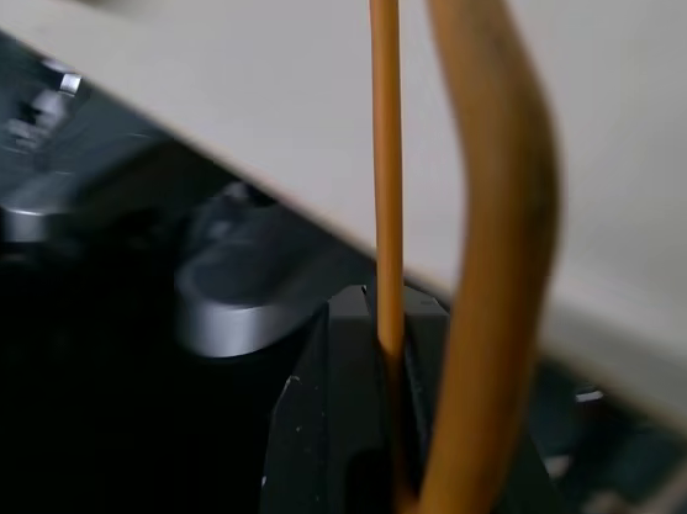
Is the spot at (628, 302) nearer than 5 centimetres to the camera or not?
no
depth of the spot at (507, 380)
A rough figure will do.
The camera depth at the spot at (507, 380) is 6 centimetres.
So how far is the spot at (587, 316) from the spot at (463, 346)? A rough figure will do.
Taking depth into account, the spot at (587, 316) and the spot at (463, 346) are 7 centimetres apart.
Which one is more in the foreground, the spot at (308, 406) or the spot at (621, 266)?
Of the spot at (308, 406) and the spot at (621, 266), the shallower in depth is the spot at (308, 406).
